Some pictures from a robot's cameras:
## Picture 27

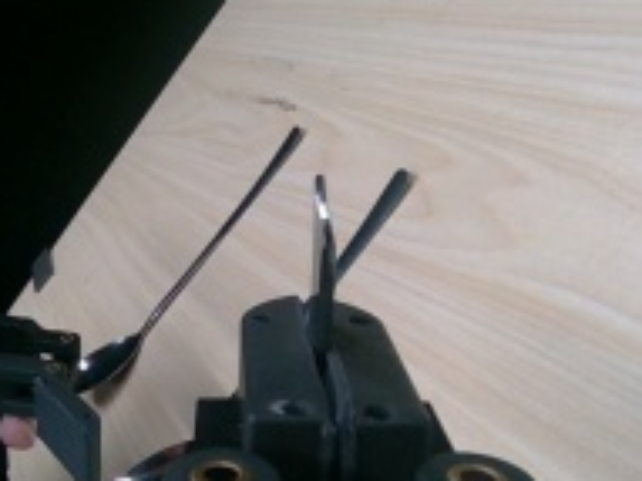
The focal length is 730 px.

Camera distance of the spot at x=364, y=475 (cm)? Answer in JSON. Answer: {"result_cm": 7.8}
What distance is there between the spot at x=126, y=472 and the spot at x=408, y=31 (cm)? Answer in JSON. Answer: {"result_cm": 24.0}
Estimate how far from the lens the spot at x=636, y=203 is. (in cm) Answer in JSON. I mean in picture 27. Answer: {"result_cm": 21.7}
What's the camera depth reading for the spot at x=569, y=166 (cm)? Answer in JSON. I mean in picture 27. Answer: {"result_cm": 24.2}
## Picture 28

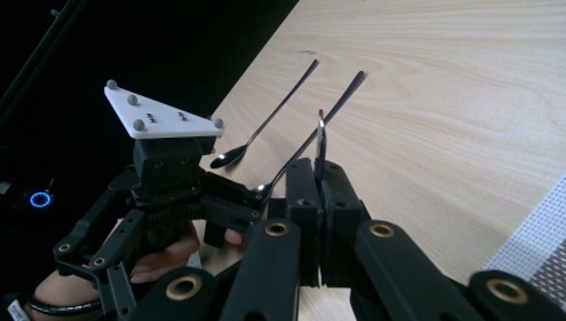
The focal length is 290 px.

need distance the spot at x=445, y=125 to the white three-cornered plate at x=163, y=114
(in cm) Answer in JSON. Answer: {"result_cm": 18.4}
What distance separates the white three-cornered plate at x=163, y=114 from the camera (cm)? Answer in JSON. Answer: {"result_cm": 20.1}
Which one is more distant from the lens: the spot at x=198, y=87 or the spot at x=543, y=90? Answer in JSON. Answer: {"result": "spot at x=198, y=87"}
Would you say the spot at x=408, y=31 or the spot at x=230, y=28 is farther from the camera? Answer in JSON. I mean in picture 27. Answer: {"result": "spot at x=230, y=28"}
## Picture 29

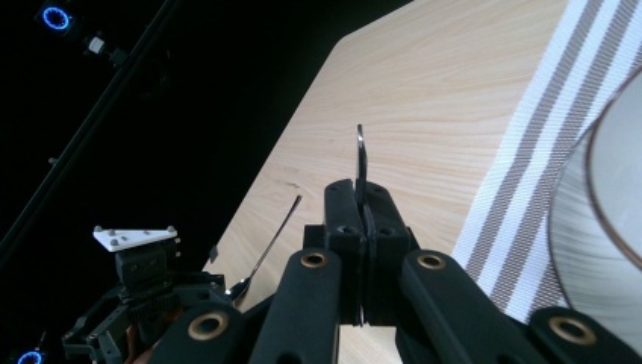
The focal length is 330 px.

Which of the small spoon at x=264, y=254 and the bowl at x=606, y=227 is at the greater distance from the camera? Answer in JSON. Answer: {"result": "small spoon"}
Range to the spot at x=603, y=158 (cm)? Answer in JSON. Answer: {"result_cm": 11.9}
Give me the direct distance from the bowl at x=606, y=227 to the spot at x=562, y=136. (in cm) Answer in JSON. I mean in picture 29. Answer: {"result_cm": 13.0}
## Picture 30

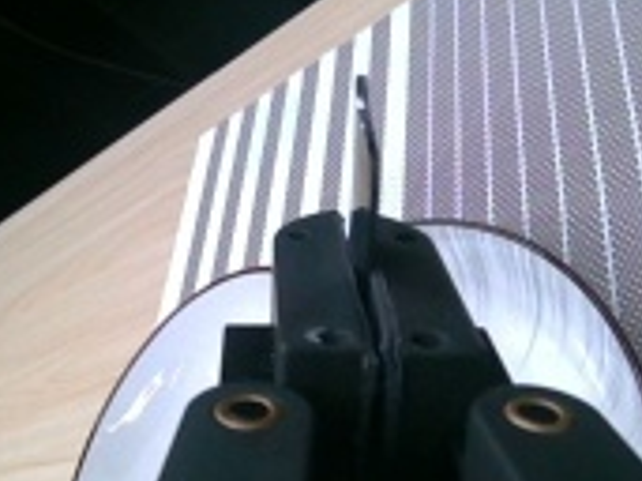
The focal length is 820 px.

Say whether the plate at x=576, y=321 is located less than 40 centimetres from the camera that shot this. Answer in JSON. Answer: {"result": true}
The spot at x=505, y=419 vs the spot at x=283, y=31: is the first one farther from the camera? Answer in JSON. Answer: {"result": false}
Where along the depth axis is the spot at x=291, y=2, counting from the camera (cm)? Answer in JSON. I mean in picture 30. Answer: {"result_cm": 171.5}
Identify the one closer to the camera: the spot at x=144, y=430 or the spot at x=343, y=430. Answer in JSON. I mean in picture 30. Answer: {"result": "spot at x=343, y=430"}
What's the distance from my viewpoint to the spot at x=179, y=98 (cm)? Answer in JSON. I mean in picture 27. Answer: {"result_cm": 52.3}
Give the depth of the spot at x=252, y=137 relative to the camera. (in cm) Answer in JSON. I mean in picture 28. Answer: {"result_cm": 36.4}
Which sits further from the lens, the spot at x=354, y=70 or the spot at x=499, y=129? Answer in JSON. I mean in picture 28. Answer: {"result": "spot at x=354, y=70"}
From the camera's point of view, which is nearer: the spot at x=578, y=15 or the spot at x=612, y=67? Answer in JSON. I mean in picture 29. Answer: {"result": "spot at x=612, y=67"}
